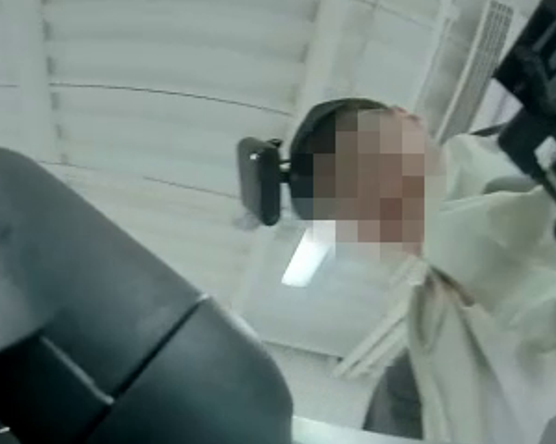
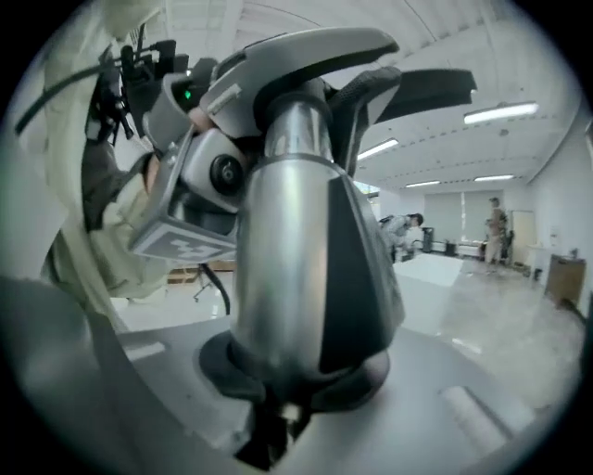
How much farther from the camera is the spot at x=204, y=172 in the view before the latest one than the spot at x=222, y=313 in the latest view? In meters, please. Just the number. 0.52
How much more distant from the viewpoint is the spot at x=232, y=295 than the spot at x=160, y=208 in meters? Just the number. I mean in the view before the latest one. 0.59
